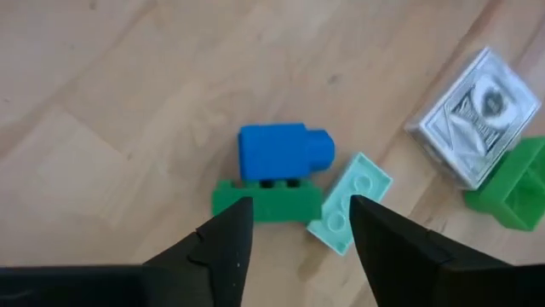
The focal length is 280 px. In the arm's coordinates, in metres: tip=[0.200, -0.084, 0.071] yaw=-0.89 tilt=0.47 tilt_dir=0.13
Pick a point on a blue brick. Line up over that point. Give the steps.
Blue brick: pixel (281, 153)
Spot straight below the gripper: (270, 194)
Gap right in the image: about 0.006 m
Gap up in the image: about 0.023 m
Image right, in the arm's axes = (cos(yaw), sin(yaw)) = (cos(-0.89), sin(-0.89)) = (0.629, -0.777)
Image up, in the arm's axes = (-sin(yaw), cos(yaw)) = (0.777, 0.629)
Move = gap right * image right + gap up * image up = 0.006 * (0.629, -0.777) + 0.023 * (0.777, 0.629) = (0.022, 0.010) m
New position = tip + move = (0.200, -0.084) + (0.022, 0.010) = (0.222, -0.074) m
Length of the move = sqrt(0.022^2 + 0.010^2) = 0.024 m
Already lined up (within 0.02 m)? 0.024 >= 0.02, so no
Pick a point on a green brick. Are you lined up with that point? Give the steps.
Green brick: pixel (266, 202)
Spot straight below the gripper: (270, 194)
Gap right in the image: about -0.003 m
Gap up in the image: about -0.005 m
Image right, in the arm's axes = (cos(yaw), sin(yaw)) = (cos(-0.89), sin(-0.89)) = (0.629, -0.777)
Image up, in the arm's axes = (-sin(yaw), cos(yaw)) = (0.777, 0.629)
Move = gap right * image right + gap up * image up = -0.003 * (0.629, -0.777) + (-0.005) * (0.777, 0.629) = (-0.006, -0.001) m
New position = tip + move = (0.200, -0.084) + (-0.006, -0.001) = (0.194, -0.085) m
Length of the move = sqrt((-0.006)^2 + (-0.001)^2) = 0.006 m
Lined up (within 0.02 m)? 0.006 < 0.02, so yes
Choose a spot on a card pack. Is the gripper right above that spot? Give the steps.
Card pack: pixel (473, 117)
Spot straight below the gripper: (270, 194)
Gap right in the image: about 0.159 m
Gap up in the image: about 0.053 m
Image right, in the arm's axes = (cos(yaw), sin(yaw)) = (cos(-0.89), sin(-0.89)) = (0.629, -0.777)
Image up, in the arm's axes = (-sin(yaw), cos(yaw)) = (0.777, 0.629)
Move = gap right * image right + gap up * image up = 0.159 * (0.629, -0.777) + 0.053 * (0.777, 0.629) = (0.141, -0.090) m
New position = tip + move = (0.200, -0.084) + (0.141, -0.090) = (0.341, -0.174) m
Length of the move = sqrt(0.141^2 + (-0.090)^2) = 0.167 m
Lined up (within 0.02 m)? 0.167 >= 0.02, so no
